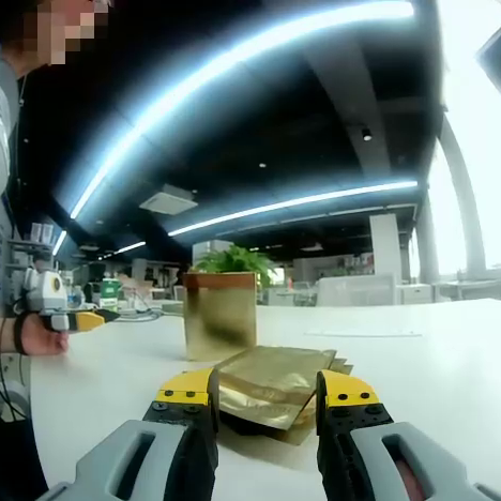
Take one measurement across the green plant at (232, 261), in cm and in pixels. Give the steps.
True span ~ 29.2 cm
Endpoints: (205, 254), (267, 270)
Span in the image = sqrt((267 - 205)**2 + (270 - 254)**2) = 64 px
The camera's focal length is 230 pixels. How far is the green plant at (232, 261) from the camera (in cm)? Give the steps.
Distance = focal length * true span / span in the image = 230 * 29.2 / 64 = 104.9 cm
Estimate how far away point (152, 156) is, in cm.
270.1
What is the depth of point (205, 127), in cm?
237.3
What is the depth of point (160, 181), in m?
3.335
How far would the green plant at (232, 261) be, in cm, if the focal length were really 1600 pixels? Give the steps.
Distance = focal length * true span / span in the image = 1600 * 29.2 / 64 = 730.0 cm
